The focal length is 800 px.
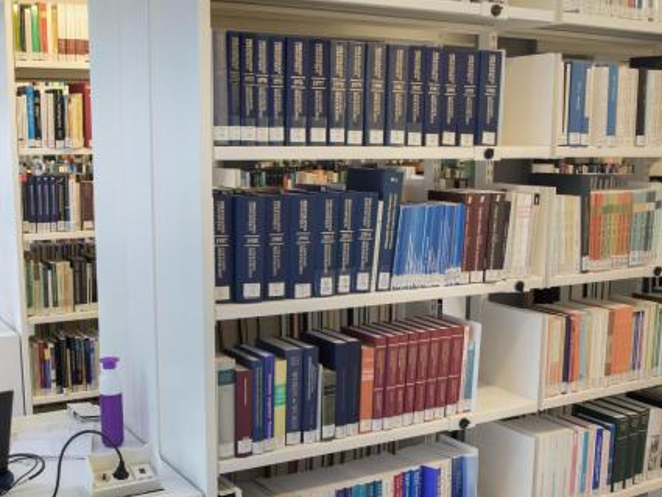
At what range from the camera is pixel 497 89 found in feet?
8.74

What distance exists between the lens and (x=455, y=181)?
3369mm

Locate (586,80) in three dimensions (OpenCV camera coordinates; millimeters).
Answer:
(862, -568, 2869)

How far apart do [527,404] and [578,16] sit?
132 cm

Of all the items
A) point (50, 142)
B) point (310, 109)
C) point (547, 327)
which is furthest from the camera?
point (50, 142)

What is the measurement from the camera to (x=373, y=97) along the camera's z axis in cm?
240

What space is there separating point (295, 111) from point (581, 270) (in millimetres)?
1281

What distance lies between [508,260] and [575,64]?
0.70 metres

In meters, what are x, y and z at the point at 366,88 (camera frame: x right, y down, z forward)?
(0.10, -0.47, 2.39)

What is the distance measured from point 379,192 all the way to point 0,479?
1368 mm

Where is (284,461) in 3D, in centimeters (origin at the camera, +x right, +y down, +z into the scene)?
(-15, 67, 247)

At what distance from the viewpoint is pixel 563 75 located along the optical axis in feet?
9.18

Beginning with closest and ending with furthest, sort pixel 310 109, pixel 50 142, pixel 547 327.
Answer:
pixel 310 109 < pixel 547 327 < pixel 50 142

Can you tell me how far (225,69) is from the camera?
6.99 ft

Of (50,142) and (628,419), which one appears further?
(50,142)

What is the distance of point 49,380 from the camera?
441 centimetres

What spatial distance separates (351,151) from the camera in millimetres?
2363

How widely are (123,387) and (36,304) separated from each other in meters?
1.87

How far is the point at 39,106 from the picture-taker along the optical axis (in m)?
4.22

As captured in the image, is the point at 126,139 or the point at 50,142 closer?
the point at 126,139

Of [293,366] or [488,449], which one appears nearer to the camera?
[293,366]

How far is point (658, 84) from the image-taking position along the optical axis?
3.10 meters

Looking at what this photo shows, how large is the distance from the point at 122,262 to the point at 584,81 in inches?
66.4
